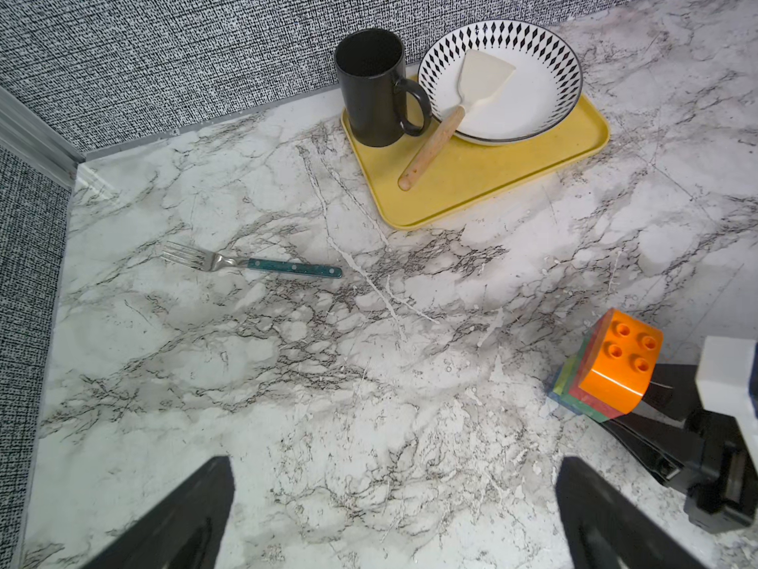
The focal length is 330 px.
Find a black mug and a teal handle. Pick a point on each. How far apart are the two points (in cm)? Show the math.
Black mug: at (369, 55), depth ≈ 40.6 cm
Teal handle: at (263, 265), depth ≈ 38.8 cm
Gap across the image ≈ 26.9 cm
Depth gap = 40.6 − 38.8 = 1.8 cm
Distance = √(gap across the image² + depth gap²) = √(26.9² + 1.8²) = 27.0 cm
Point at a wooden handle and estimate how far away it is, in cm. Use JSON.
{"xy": [439, 138], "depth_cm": 33.7}
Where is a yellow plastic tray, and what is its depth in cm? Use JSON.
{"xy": [472, 171], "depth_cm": 41.6}
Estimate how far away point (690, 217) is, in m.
0.37
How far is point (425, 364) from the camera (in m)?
0.34
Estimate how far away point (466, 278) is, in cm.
37.0
